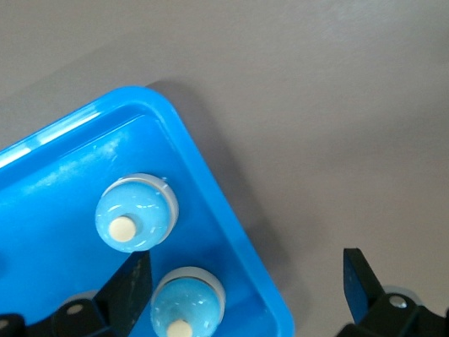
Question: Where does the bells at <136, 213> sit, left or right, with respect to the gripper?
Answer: Left.

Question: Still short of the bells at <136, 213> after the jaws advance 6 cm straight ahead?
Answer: Yep.

